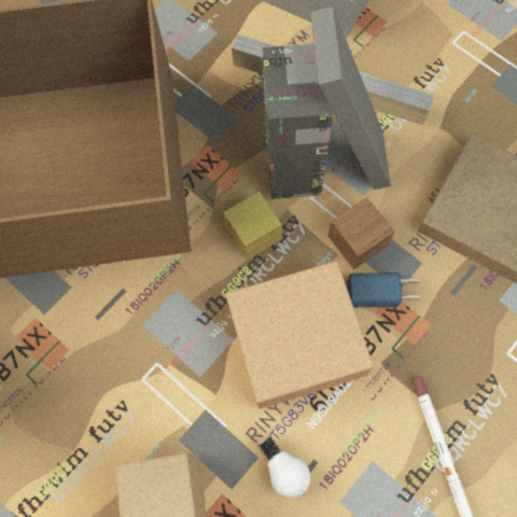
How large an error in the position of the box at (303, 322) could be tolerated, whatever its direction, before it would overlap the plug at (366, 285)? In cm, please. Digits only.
0.4
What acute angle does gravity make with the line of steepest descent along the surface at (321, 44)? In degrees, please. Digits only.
71
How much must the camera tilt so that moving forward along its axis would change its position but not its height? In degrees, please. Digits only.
72
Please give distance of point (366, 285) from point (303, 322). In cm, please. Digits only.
6.2
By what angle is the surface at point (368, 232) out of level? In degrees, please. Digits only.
0
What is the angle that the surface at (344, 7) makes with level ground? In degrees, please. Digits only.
90
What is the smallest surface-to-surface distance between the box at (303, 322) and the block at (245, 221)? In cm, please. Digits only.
3.3
